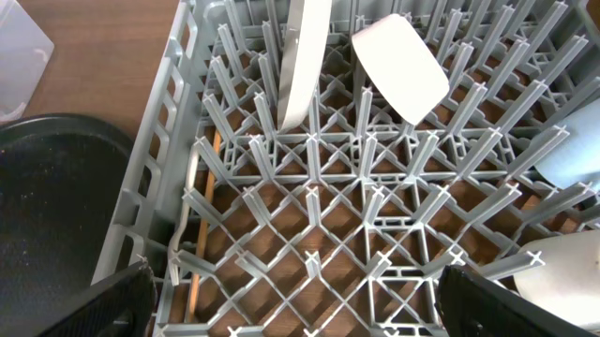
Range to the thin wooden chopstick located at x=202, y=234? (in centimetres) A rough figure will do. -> About 33 centimetres.
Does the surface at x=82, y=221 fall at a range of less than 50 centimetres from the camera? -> Yes.
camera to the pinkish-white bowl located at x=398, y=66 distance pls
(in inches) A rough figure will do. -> Roughly 11 inches from the viewpoint.
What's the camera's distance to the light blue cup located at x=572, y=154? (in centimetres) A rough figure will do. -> About 28 centimetres from the camera.
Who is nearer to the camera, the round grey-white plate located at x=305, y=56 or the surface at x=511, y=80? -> The closer one is the round grey-white plate located at x=305, y=56.
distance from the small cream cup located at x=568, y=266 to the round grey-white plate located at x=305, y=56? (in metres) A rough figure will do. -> Somewhere around 0.24 metres.
